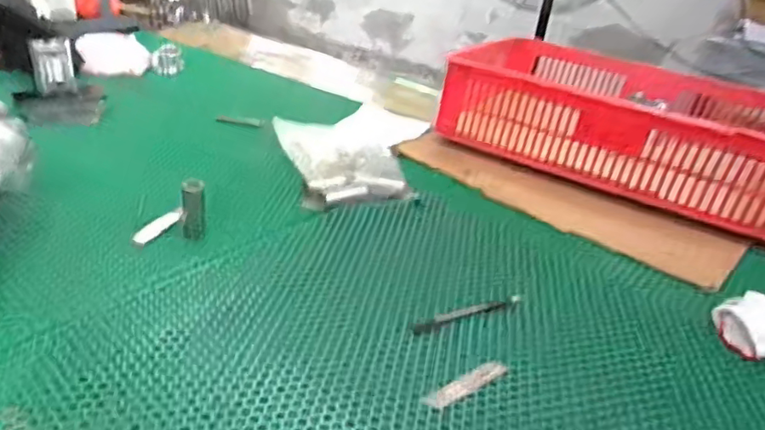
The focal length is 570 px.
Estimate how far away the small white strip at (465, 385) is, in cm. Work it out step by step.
Edges: (427, 406), (504, 363)
Real size ≈ 8.6 cm
Size in pixels = sqrt((504 - 427)^2 + (406 - 363)^2) = 88 px
Distance = focal length * real size / size in pixels = 570 * 8.6 / 88 = 55.7 cm
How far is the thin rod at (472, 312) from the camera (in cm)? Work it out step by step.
Edges: (411, 330), (520, 296)
Real size ≈ 13.1 cm
Size in pixels = sqrt((520 - 411)^2 + (330 - 296)^2) = 114 px
Distance = focal length * real size / size in pixels = 570 * 13.1 / 114 = 65.5 cm
